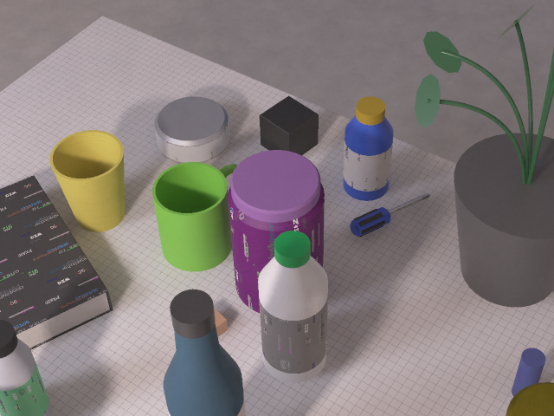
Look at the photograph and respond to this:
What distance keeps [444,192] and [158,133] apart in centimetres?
32.6

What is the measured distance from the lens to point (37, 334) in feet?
2.951

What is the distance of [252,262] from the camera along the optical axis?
34.17 inches

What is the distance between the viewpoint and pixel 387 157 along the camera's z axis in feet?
3.260

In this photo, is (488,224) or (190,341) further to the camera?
(488,224)

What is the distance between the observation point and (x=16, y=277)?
0.926 meters

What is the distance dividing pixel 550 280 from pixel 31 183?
0.547 meters

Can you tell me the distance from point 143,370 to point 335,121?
0.398m

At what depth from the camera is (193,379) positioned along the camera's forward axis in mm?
678

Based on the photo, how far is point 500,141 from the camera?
90.8 cm

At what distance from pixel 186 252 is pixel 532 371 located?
13.85 inches

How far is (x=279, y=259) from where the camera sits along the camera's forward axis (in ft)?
2.544

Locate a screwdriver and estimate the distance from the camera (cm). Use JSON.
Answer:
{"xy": [379, 217], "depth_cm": 98.9}

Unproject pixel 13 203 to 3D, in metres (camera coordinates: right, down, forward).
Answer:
(-0.279, -0.005, 0.996)

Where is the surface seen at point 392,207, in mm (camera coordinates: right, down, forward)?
(125, 0, 1022)

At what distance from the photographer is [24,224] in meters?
0.974

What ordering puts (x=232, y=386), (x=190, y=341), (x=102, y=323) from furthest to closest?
(x=102, y=323) → (x=232, y=386) → (x=190, y=341)

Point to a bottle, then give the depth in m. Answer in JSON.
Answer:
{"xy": [200, 363], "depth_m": 0.669}
